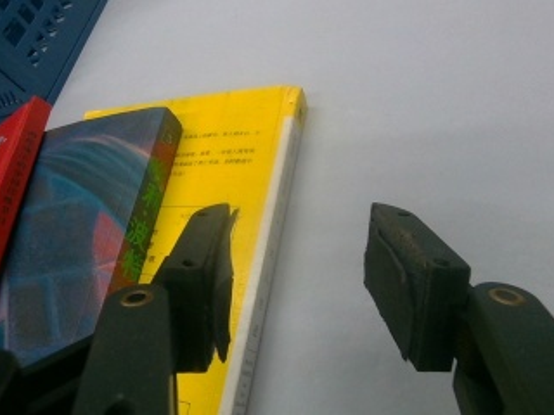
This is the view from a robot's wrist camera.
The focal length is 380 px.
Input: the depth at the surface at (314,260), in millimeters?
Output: 154 millimeters
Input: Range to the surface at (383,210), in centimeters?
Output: 9.5 centimeters
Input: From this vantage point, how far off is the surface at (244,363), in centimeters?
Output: 13.1 centimeters
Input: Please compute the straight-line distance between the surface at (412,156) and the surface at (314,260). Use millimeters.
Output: 62 millimeters
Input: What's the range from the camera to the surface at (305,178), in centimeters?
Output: 17.6 centimeters
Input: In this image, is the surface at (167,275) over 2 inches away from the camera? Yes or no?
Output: Yes
